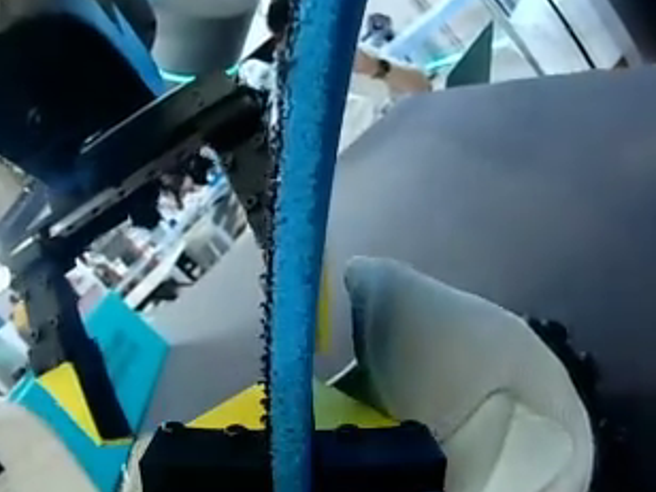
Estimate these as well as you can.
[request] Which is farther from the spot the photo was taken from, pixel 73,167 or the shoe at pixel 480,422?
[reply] Pixel 73,167 is the more distant one.
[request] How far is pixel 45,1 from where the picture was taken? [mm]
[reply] The depth is 110 mm.
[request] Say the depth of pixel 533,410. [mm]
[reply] About 97 mm.
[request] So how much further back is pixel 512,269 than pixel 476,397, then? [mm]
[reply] 163 mm more distance.
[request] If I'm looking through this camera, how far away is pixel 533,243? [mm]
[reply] It's about 264 mm away.
